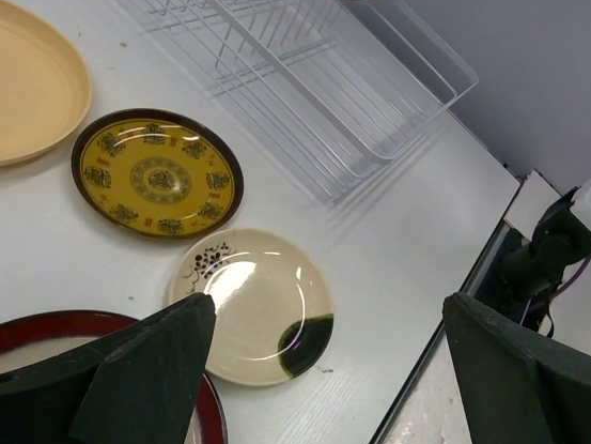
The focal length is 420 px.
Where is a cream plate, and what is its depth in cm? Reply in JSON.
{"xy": [269, 292], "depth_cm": 40.0}
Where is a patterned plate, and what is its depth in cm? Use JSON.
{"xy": [153, 170], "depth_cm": 40.2}
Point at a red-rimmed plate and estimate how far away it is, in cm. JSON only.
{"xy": [34, 338], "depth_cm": 28.6}
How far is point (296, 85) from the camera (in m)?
0.406
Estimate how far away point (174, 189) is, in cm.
40.4
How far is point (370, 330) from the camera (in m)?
0.438
